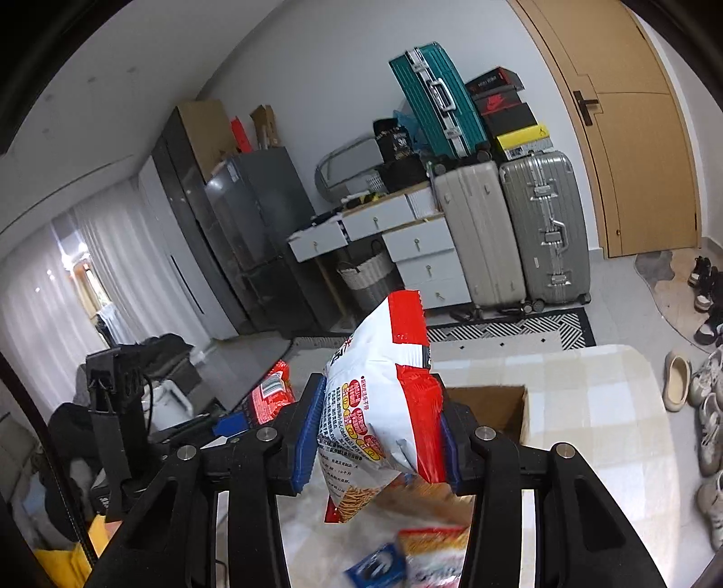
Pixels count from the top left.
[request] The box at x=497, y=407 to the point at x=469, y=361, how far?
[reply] 0.22 metres
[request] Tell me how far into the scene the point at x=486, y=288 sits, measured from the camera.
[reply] 1.43 metres
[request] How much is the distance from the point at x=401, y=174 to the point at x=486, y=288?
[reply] 0.77 metres
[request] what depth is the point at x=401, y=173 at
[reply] 1.35 metres
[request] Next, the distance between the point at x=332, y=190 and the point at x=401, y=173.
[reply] 0.87 metres
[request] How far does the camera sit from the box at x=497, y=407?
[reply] 0.35 metres
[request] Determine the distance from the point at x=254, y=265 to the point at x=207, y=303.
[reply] 1.37 metres
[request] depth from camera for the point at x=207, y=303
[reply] 3.00 metres
